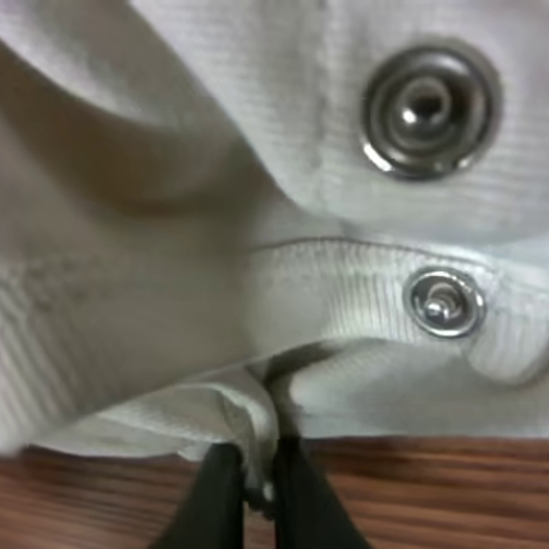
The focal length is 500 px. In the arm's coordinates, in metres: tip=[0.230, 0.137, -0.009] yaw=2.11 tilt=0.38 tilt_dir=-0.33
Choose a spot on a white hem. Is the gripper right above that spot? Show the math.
White hem: pixel (243, 412)
Spot straight below the gripper: (277, 426)
Error right in the image ≈ -0.005 m
Error up in the image ≈ 0.008 m
Image right, in the arm's axes = (cos(yaw), sin(yaw)) = (cos(2.11), sin(2.11)) = (-0.513, 0.858)
Image up, in the arm's axes = (-sin(yaw), cos(yaw)) = (-0.858, -0.513)
Move = error right · image right + error up · image up = -0.005 · (-0.513, 0.858) + 0.008 · (-0.858, -0.513) = (-0.004, -0.008) m
Goal = tip + move = (0.230, 0.137) + (-0.004, -0.008) = (0.226, 0.129) m
Length of the move = √((-0.004)² + (-0.008)²) = 0.009 m
Lined up (within 0.02 m)? 0.009 < 0.02, so yes
